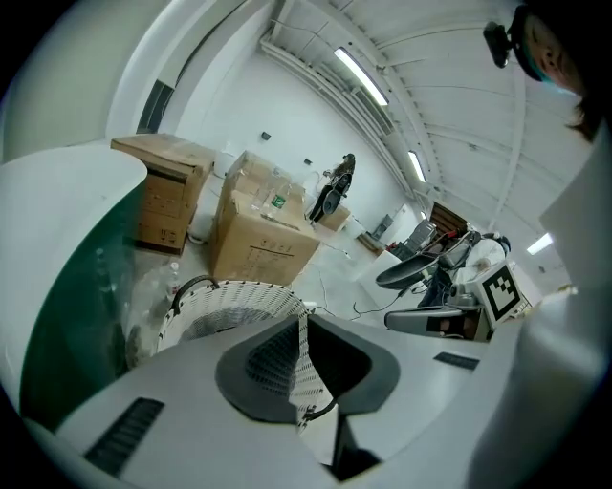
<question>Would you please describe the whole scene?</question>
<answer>This is a fisheye view of a white-walled indoor space with long ceiling lights, with grey gripper parts in the foreground. A woven basket with dark handles sits just beyond the gripper, with cardboard boxes behind it. On the right are assorted equipment and a black-and-white square marker, and part of a person's face is visible in the upper corner.</answer>
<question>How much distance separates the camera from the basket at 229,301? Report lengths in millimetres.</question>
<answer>about 385 millimeters</answer>
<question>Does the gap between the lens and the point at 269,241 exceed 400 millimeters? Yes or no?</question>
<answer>yes</answer>
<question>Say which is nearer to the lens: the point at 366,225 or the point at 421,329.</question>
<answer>the point at 421,329</answer>
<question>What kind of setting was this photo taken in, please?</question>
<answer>An indoor workspace or storage area.</answer>
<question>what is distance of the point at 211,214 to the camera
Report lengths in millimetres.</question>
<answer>about 1268 millimeters</answer>
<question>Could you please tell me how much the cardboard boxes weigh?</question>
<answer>I'm sorry, but the weight of the boxes can't be determined from a photo.</answer>
